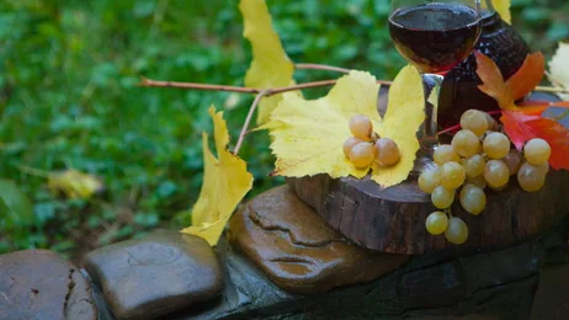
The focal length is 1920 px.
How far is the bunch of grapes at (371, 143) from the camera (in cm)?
141.4
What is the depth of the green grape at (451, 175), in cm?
138.7
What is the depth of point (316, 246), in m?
1.439
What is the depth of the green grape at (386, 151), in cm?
141.2
